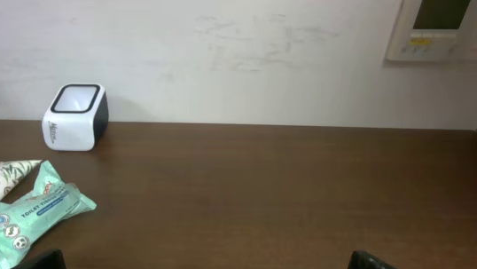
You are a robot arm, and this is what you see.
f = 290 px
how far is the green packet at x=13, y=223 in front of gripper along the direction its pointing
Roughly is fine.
16 cm
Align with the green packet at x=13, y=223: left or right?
left
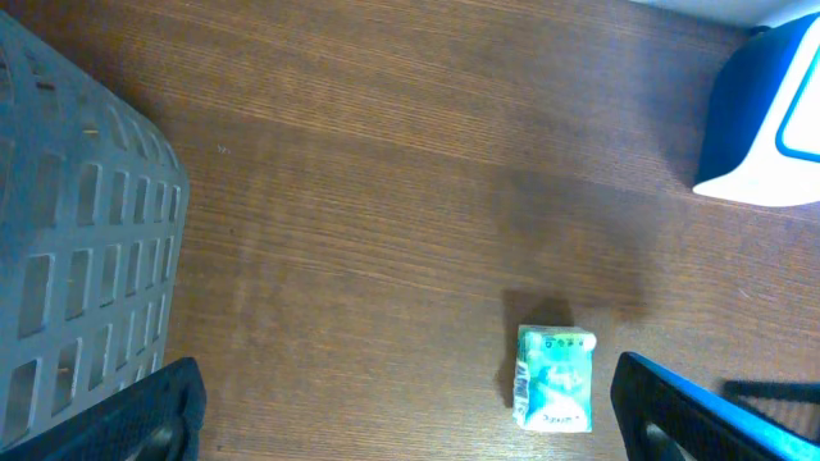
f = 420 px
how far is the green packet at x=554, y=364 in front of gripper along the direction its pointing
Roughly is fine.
16 cm
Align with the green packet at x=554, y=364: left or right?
right
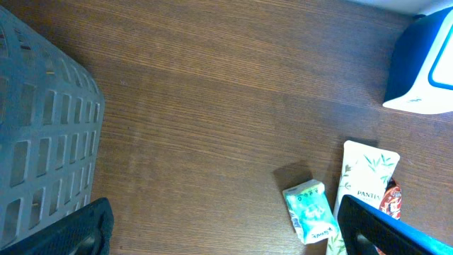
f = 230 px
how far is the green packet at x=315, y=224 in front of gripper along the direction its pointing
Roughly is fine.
14 cm
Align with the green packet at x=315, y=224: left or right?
right
